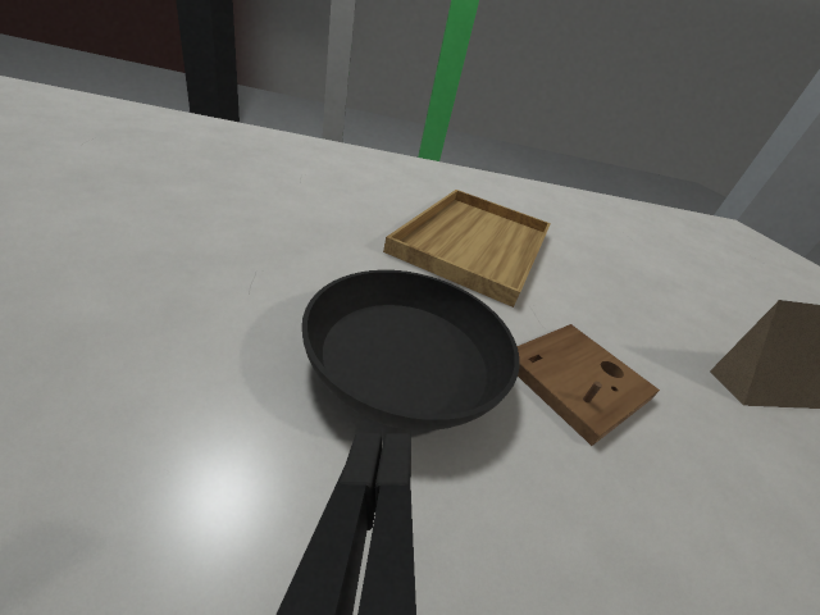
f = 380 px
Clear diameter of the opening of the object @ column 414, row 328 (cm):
13
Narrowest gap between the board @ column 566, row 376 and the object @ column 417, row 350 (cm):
1
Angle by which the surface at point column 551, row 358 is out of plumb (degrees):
90
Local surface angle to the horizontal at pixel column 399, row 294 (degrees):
61
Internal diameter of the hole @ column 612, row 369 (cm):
2
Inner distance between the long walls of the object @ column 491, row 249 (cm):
13
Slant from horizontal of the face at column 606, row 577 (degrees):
0
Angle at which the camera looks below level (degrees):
36
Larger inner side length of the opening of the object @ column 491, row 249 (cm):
21
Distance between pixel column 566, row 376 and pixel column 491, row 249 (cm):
20
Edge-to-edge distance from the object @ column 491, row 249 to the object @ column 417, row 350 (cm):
6
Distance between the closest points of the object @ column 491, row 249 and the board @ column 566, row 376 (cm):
5
